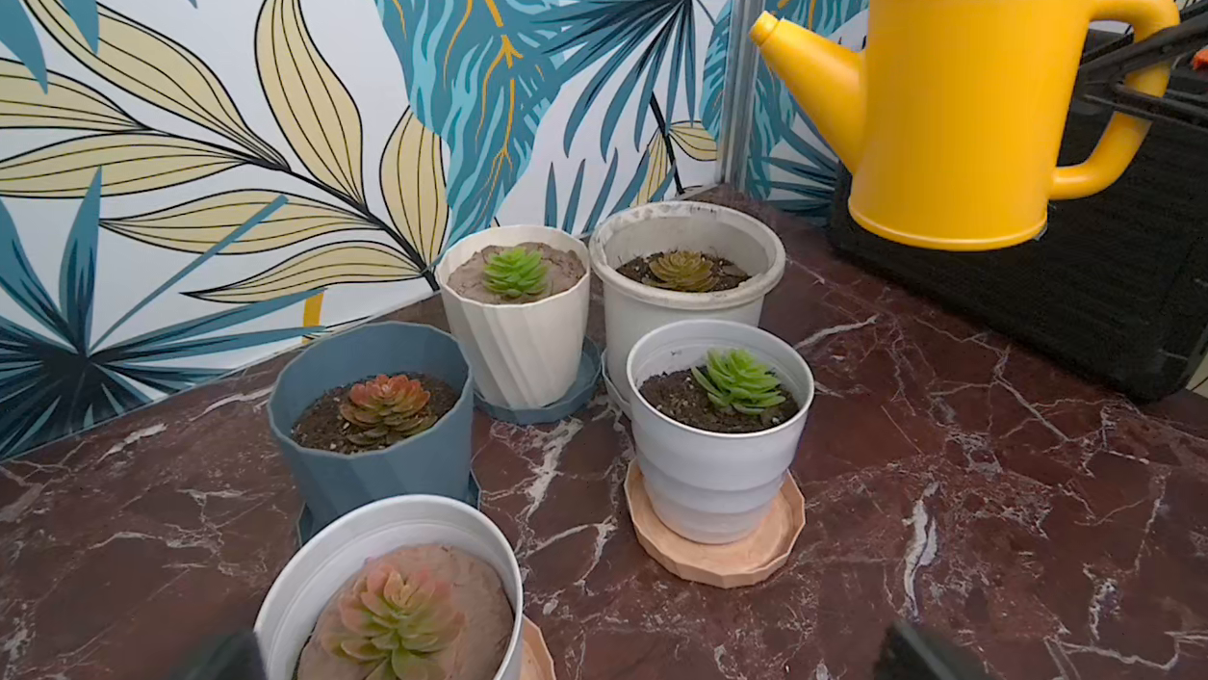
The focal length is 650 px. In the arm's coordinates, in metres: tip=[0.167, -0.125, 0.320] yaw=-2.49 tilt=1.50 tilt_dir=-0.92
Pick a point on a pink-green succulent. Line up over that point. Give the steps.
Pink-green succulent: pixel (390, 627)
Going straight down, the gripper lands: below the picture
Error right in the picture: about -0.082 m
Error up in the picture: about 0.134 m
Picture right, in the arm's axes = (cos(yaw), sin(yaw)) = (cos(-2.49), sin(-2.49)) = (-0.795, -0.606)
Picture up, in the arm's axes = (-sin(yaw), cos(yaw)) = (0.606, -0.795)
Move = error right * picture right + error up * picture up = -0.082 * (-0.795, -0.606) + 0.134 * (0.606, -0.795) = (0.146, -0.057) m
New position = tip + move = (0.167, -0.125) + (0.146, -0.057) = (0.313, -0.182) m
Length of the move = sqrt(0.146^2 + (-0.057)^2) = 0.157 m
Lined up before the move (within 0.02 m)? 0.157 >= 0.02, so no
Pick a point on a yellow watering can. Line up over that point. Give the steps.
Yellow watering can: pixel (966, 109)
Going straight down, the gripper lands: below the picture
Error right in the picture: about 0.184 m
Error up in the picture: about 0.237 m
Picture right, in the arm's axes = (cos(yaw), sin(yaw)) = (cos(-2.49), sin(-2.49)) = (-0.795, -0.606)
Picture up, in the arm's axes = (-sin(yaw), cos(yaw)) = (0.606, -0.795)
Move = error right * picture right + error up * picture up = 0.184 * (-0.795, -0.606) + 0.237 * (0.606, -0.795) = (-0.003, -0.300) m
New position = tip + move = (0.167, -0.125) + (-0.003, -0.300) = (0.164, -0.425) m
Length of the move = sqrt((-0.003)^2 + (-0.300)^2) = 0.300 m
Lined up before the move (within 0.02 m)? 0.300 >= 0.02, so no
